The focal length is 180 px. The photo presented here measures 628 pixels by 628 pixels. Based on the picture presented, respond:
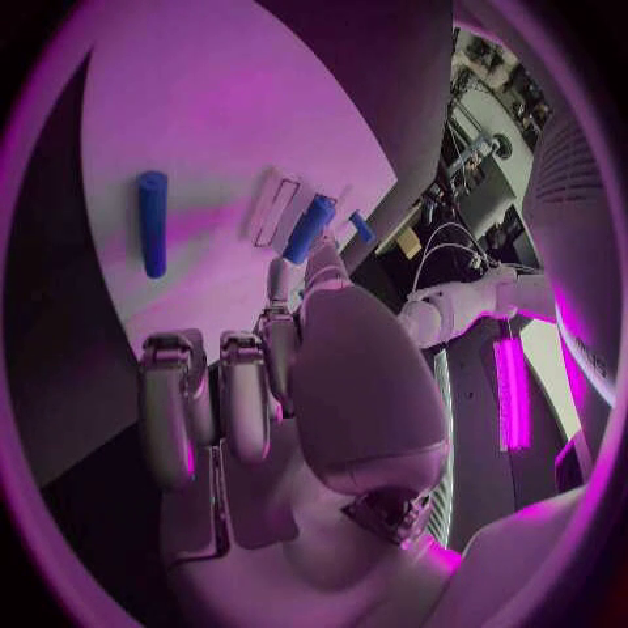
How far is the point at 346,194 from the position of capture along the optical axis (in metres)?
0.201

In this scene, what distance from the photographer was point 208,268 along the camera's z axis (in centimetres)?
13.6

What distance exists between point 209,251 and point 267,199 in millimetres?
56

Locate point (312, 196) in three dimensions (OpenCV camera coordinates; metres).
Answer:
(0.002, -0.077, 0.133)

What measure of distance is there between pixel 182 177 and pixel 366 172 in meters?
0.205

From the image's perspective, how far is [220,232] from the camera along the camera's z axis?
4.64 inches

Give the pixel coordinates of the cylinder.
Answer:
[153,221]

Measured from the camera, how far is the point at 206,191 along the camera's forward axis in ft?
0.281

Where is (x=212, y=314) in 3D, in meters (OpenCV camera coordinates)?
(-0.117, 0.001, 0.194)

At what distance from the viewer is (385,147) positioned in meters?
0.170

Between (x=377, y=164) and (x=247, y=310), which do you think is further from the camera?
(x=247, y=310)

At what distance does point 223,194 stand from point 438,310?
39.8cm

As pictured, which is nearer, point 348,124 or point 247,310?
point 348,124

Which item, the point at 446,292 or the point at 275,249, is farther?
the point at 446,292

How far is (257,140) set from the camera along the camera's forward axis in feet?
0.273

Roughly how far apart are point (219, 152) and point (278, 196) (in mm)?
49

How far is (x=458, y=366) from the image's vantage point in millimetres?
2113

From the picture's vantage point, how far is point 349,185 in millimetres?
189
